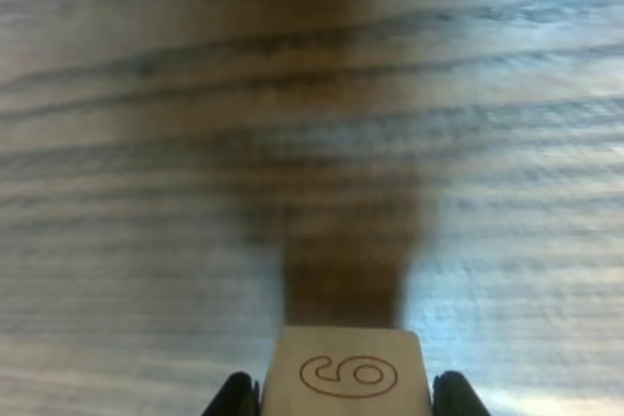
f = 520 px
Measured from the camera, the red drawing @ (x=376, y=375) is 3.6 in away.
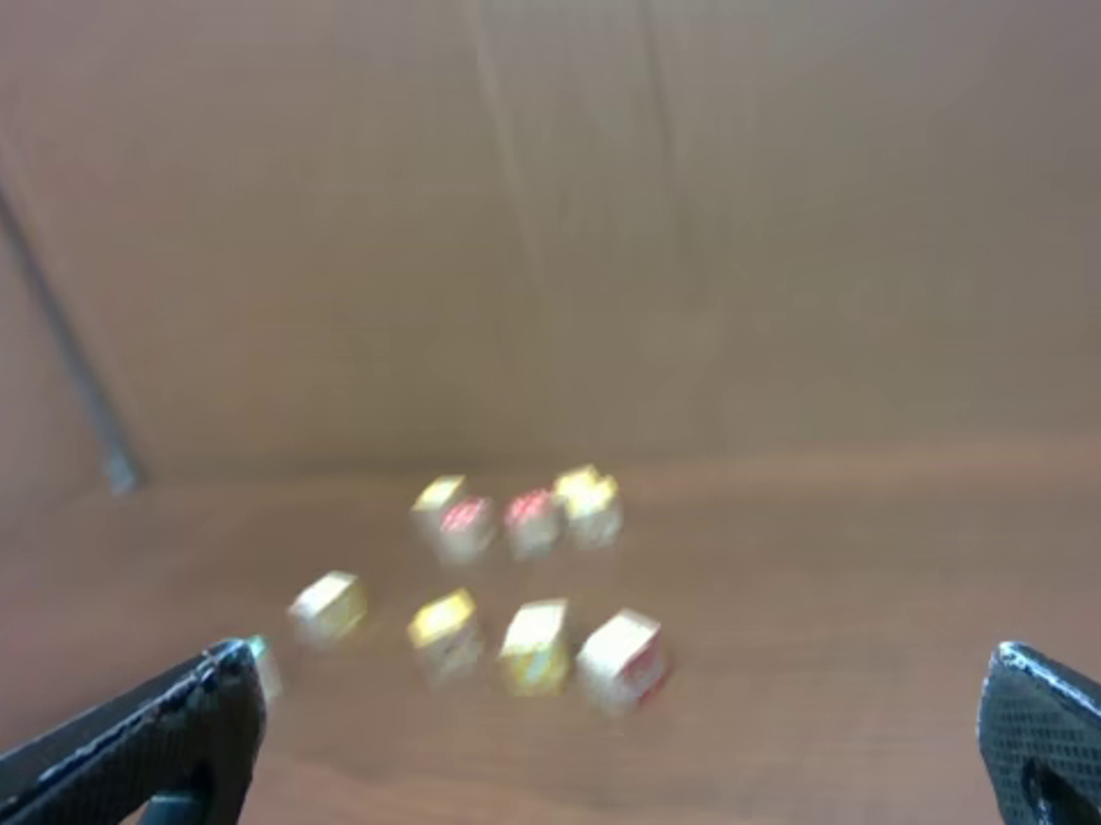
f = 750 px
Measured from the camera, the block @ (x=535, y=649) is 16.3 in away.
